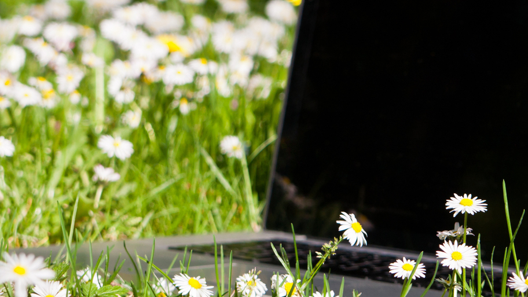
Operator: I'd like the distance from the camera to the open laptop at (491, 76).
Robot: 0.692 m.
Operator: Tell me the distance from the viewpoint to the laptop keyboard at (334, 262).
Robot: 0.659 m.
